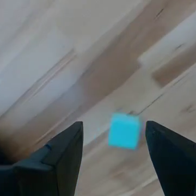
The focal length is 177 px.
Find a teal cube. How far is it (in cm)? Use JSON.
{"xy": [124, 130], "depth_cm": 18.3}
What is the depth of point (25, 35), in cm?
19.9
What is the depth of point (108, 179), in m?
0.225
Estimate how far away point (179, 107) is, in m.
0.198
